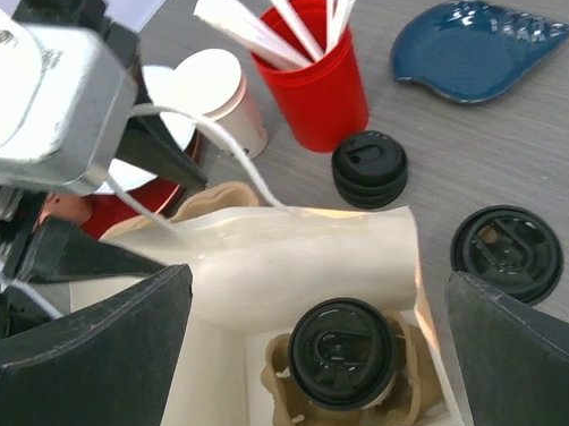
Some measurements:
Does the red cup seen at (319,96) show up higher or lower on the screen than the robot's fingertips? higher
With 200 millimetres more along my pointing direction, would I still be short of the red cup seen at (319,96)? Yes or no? yes
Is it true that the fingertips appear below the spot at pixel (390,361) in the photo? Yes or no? no
